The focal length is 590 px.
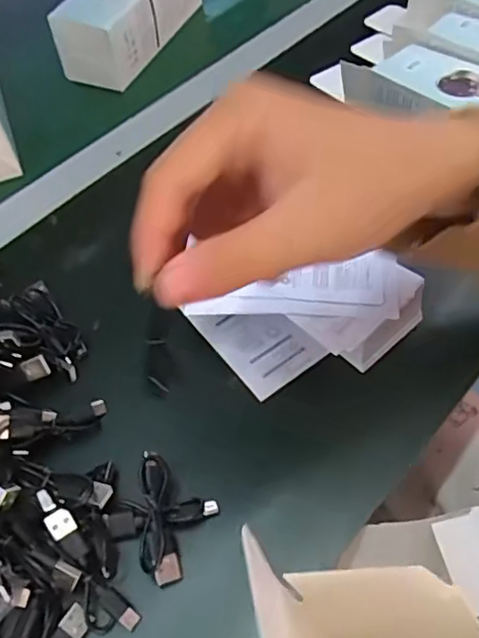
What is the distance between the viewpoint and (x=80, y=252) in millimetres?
415

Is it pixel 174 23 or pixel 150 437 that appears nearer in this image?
pixel 150 437

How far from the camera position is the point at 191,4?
57.8 centimetres

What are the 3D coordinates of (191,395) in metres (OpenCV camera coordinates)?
(-0.029, 0.046, 0.352)

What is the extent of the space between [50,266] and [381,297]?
22.2 centimetres

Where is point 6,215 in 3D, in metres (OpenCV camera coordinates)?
(-0.171, -0.076, 0.440)

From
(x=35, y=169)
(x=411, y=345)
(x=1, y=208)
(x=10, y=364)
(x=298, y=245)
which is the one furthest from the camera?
(x=35, y=169)

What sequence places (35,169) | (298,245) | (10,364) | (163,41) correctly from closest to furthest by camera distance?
(298,245)
(10,364)
(35,169)
(163,41)

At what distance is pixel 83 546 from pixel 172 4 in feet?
1.574

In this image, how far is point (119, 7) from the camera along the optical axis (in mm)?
499

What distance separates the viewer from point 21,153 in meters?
0.487

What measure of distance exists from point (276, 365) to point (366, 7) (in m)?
0.385

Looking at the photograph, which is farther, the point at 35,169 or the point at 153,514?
the point at 35,169

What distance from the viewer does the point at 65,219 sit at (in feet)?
1.419

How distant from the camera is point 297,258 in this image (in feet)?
0.668

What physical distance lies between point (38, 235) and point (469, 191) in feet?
1.005

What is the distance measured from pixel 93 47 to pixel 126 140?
9.8 cm

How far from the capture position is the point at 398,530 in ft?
1.019

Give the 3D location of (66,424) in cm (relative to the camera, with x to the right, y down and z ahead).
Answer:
(-9.6, 5.9, 33.0)

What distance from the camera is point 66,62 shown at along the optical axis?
52.7 cm

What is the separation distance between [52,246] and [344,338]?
22.0cm

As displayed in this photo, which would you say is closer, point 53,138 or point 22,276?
point 22,276

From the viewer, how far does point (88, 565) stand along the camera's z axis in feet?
0.936
